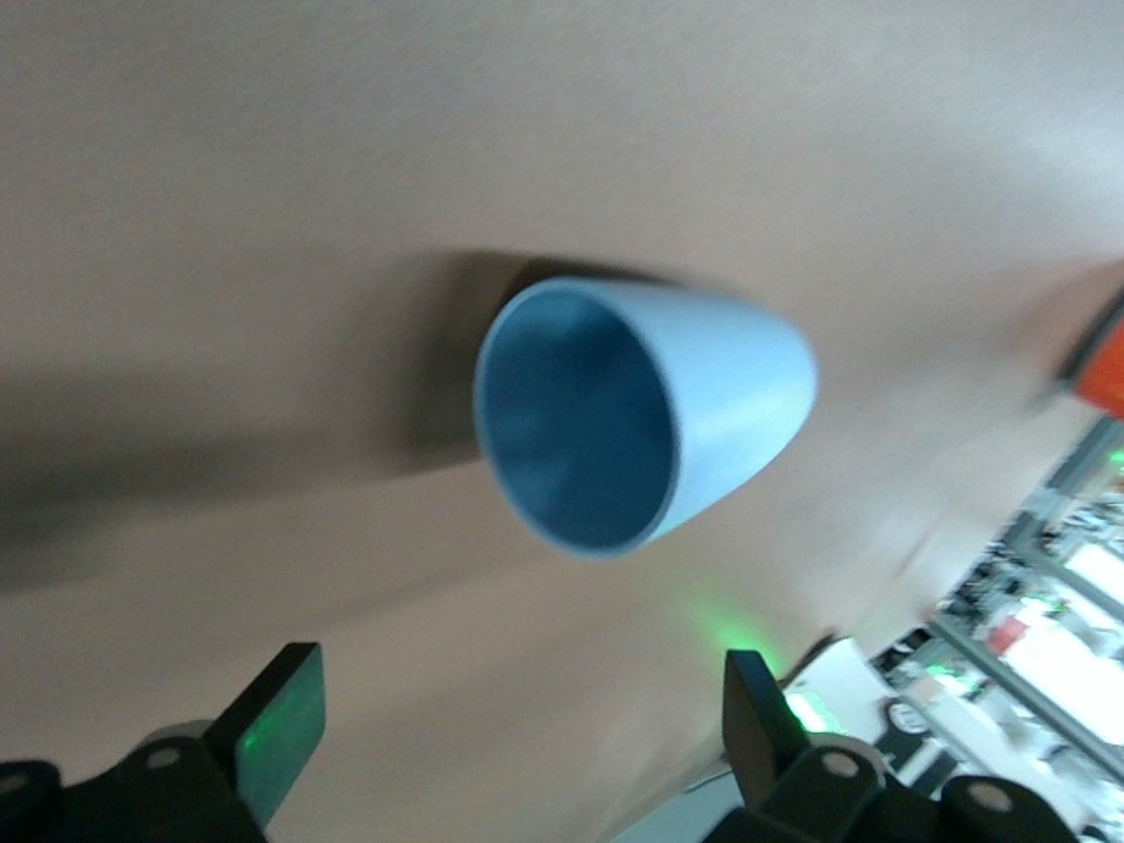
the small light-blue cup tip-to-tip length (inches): 4
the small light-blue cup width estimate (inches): 3
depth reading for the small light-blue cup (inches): 7
